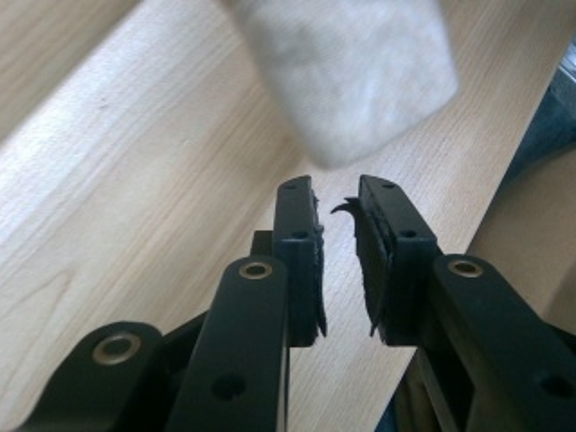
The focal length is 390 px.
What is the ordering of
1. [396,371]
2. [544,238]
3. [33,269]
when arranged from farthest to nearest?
[544,238]
[396,371]
[33,269]

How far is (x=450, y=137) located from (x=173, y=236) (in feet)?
0.42

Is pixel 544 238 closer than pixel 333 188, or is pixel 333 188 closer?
pixel 333 188

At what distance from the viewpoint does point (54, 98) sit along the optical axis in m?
0.14

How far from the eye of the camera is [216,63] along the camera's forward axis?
157 mm

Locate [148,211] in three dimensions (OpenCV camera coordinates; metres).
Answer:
(-0.050, -0.002, 0.143)

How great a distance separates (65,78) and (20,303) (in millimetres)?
79

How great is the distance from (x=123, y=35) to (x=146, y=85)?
22 mm

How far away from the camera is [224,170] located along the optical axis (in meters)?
0.15

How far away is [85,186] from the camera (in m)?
0.14

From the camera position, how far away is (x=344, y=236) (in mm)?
158

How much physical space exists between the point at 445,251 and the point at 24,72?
0.578ft

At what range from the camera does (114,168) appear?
5.64 inches

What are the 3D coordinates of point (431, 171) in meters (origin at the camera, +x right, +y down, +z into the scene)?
(0.064, -0.020, 0.171)

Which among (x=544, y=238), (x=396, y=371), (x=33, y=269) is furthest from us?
(x=544, y=238)

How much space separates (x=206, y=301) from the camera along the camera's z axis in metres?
0.14

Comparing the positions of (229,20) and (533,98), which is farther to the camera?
(533,98)

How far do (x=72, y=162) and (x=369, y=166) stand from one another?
0.371 ft

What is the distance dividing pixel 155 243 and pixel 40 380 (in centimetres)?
5.5

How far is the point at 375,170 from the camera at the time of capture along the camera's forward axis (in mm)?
165

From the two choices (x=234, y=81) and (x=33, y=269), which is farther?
(x=234, y=81)

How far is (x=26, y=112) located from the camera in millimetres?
140

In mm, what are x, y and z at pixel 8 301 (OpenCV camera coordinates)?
(-90, 28, 130)
